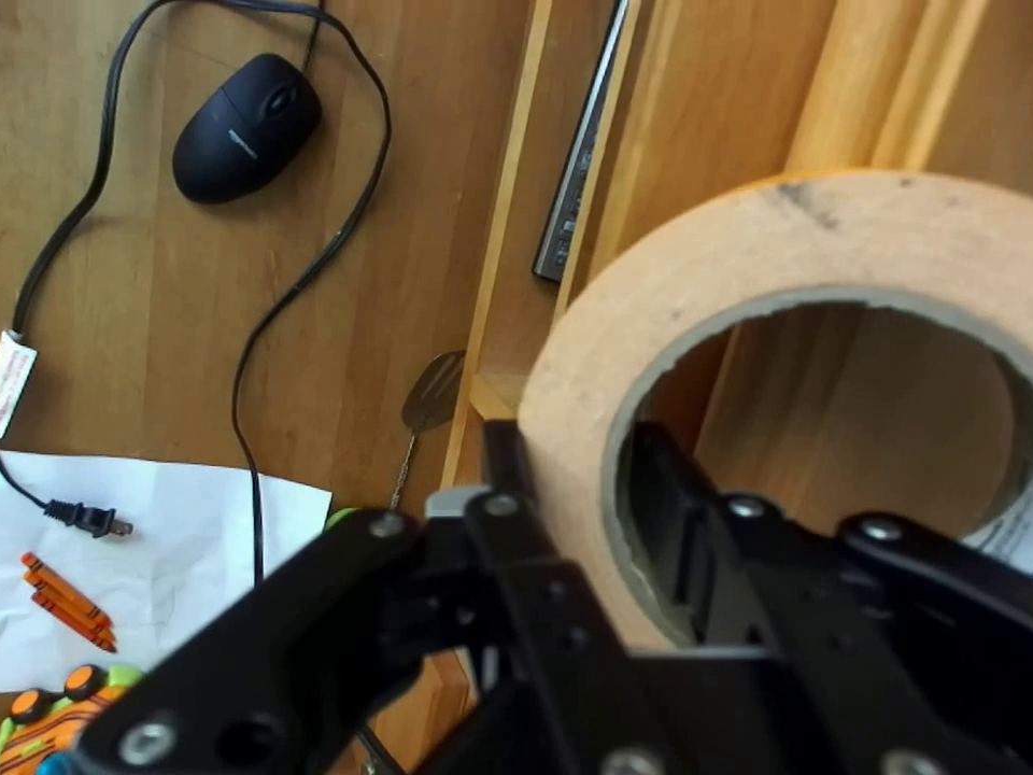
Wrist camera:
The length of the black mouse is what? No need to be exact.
Approx. 11 cm.
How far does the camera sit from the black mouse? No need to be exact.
Approx. 49 cm.
